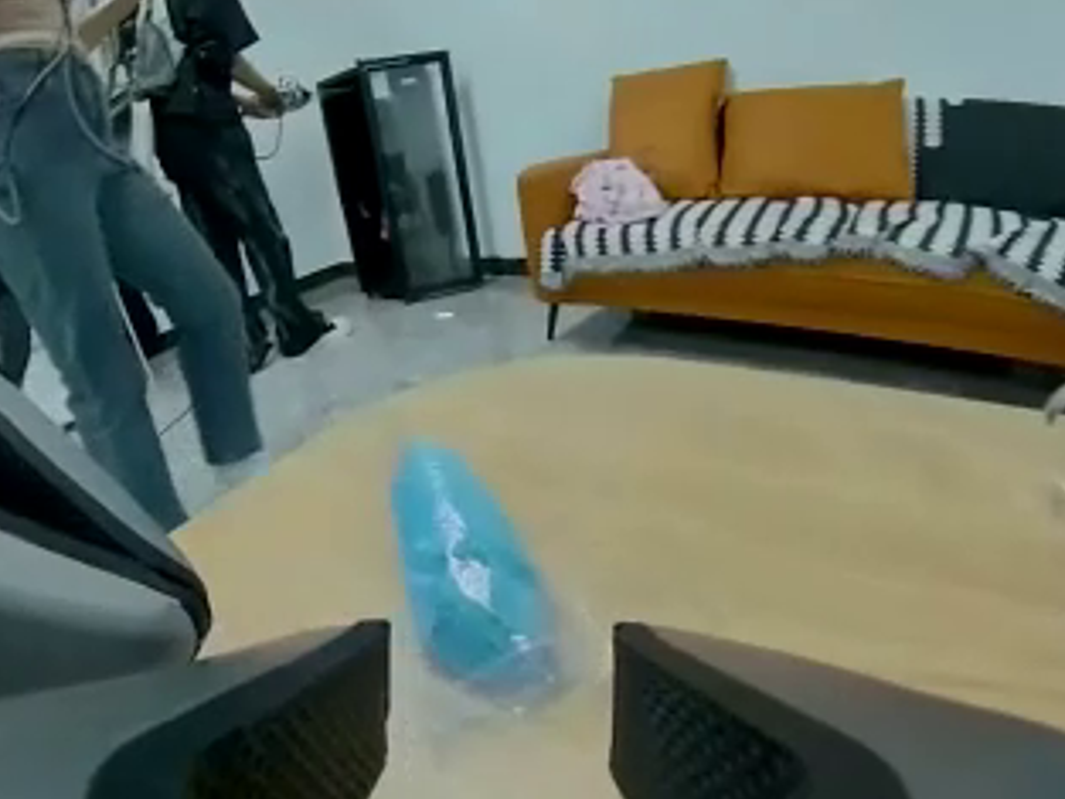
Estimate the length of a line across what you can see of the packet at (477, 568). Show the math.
Physical size ≈ 5.2 cm
Opposite edges: (405, 605), (526, 545)
Size in the image = sqrt((526 - 405)^2 + (605 - 545)^2) = 135 px
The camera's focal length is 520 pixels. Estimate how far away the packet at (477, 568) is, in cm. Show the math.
Distance from the camera = focal length * physical size / size in the image = 520 * 5.2 / 135 = 20.0 cm
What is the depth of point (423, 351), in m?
1.73
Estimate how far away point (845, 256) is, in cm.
93.1
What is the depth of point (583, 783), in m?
0.14
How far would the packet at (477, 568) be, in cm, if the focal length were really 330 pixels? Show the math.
Distance from the camera = focal length * physical size / size in the image = 330 * 5.2 / 135 = 12.7 cm
